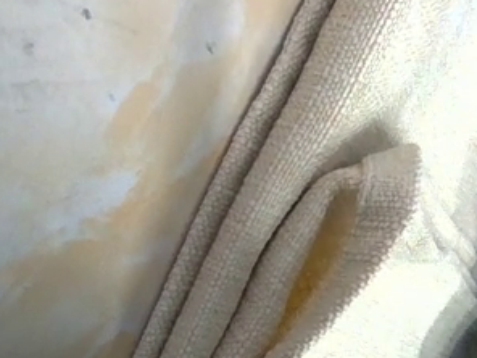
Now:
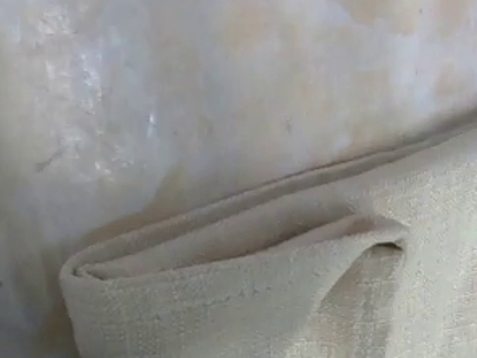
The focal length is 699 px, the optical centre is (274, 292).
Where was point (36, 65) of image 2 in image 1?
out of view
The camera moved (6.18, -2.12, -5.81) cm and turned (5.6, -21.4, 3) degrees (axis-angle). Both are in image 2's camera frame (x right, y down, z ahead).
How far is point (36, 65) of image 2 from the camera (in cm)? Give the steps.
Same point in image 1: out of view, so can't triangulate
Depth by eye ≈ 12.9 cm
